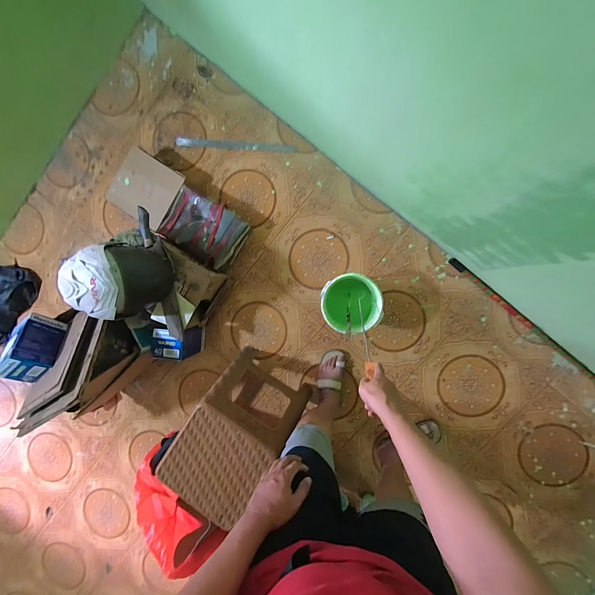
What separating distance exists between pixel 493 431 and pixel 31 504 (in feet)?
7.224

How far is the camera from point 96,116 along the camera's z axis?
48.42 inches

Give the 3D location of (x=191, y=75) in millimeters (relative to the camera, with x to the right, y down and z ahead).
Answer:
(-450, -942, 1179)

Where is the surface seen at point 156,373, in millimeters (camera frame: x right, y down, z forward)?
(-645, 346, 1267)

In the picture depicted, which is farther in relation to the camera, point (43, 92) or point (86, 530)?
point (86, 530)

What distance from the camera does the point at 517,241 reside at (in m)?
0.708

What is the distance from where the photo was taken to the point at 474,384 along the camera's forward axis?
110.1cm

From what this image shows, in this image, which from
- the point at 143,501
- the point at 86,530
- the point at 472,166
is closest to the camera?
the point at 472,166

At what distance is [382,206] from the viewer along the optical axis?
111.9 centimetres

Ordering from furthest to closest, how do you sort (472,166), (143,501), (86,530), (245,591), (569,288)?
(86,530) > (143,501) > (569,288) > (472,166) > (245,591)

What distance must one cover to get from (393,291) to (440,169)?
1.699ft

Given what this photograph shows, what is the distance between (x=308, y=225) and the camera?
116.4 centimetres

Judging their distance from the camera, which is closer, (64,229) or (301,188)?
(301,188)

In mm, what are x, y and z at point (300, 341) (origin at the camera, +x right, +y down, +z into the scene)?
(13, 189, 1186)

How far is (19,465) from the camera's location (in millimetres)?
1431

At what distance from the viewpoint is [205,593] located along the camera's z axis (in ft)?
1.180

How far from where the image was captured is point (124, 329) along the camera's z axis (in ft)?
3.313

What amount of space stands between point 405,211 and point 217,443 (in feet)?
3.318

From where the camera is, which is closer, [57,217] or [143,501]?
[143,501]

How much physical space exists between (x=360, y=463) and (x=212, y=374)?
745mm

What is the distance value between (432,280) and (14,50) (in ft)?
5.869

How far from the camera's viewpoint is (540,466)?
1.079 meters

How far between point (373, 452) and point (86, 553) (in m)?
1.506
